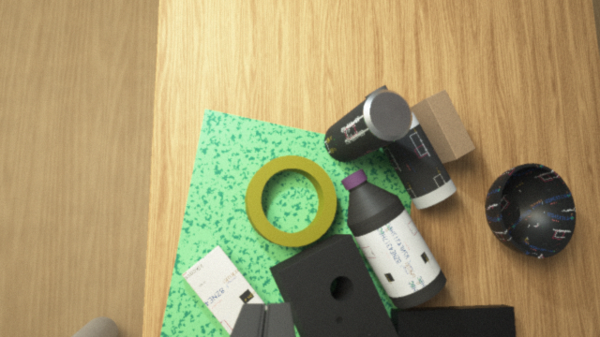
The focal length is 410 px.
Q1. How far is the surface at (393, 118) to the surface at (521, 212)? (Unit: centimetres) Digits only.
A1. 30.4

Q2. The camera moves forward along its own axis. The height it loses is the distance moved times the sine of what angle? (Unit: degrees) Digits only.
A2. 73

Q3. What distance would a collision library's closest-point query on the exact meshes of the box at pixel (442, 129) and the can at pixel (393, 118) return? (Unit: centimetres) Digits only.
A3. 7.3

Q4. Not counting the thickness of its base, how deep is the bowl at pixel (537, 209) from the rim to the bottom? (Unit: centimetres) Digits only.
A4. 5.6

